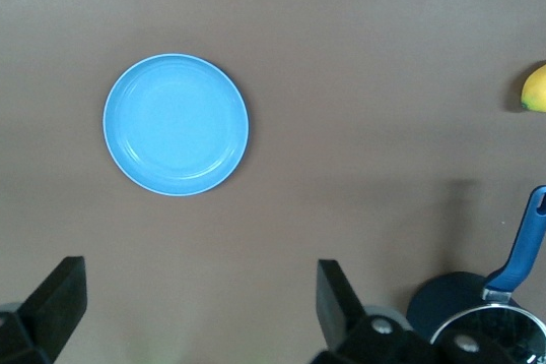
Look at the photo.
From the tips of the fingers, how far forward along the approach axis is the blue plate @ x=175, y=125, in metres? 0.396 m
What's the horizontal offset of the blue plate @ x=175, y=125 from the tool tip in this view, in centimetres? Left: 6.3 cm
